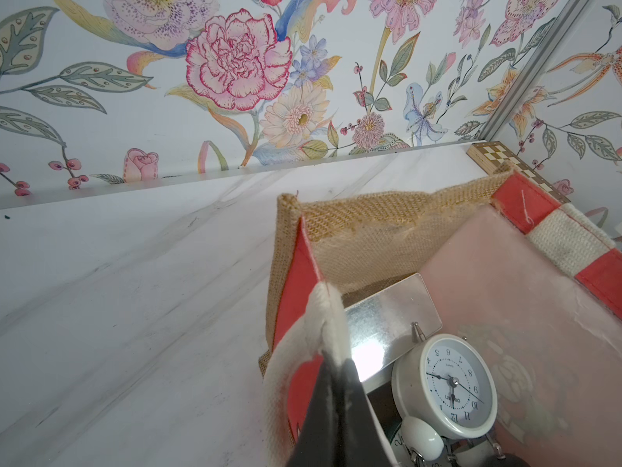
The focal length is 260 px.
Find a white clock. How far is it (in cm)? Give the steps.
Pixel: (442, 380)
Endpoints: (392, 386), (495, 386)
Apparent size = 495 − 392 = 103 px
Real size ≈ 8.6 cm
Depth = focal length × real size ÷ apparent size = 260 × 8.6 ÷ 103 = 21.7 cm
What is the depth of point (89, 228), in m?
0.341
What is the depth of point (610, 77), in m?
0.603
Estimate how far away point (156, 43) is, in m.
0.329
